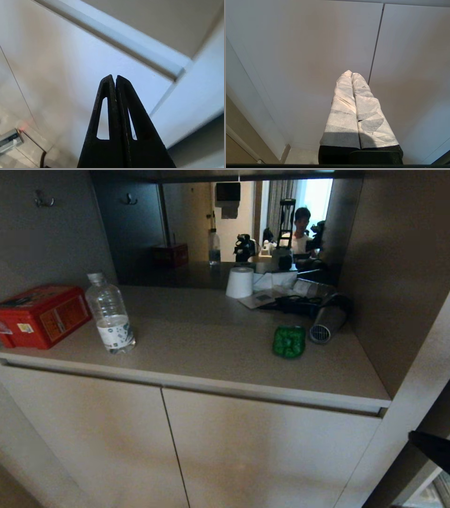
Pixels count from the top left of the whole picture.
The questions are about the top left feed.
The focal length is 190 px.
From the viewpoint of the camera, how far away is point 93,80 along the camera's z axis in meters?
0.466

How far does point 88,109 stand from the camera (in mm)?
583

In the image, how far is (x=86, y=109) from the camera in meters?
0.589

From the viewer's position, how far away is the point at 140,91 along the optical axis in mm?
411
